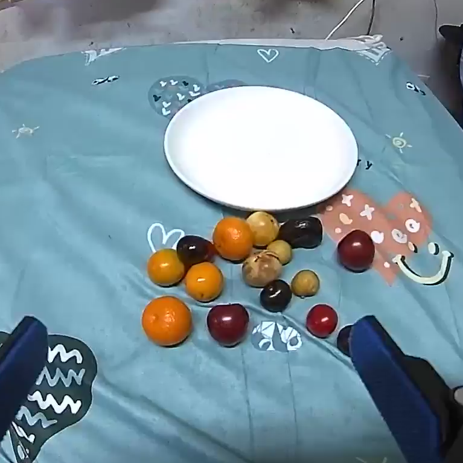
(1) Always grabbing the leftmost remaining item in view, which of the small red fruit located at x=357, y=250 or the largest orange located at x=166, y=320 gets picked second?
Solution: The small red fruit
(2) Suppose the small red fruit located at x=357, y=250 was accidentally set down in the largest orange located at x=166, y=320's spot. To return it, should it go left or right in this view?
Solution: Right
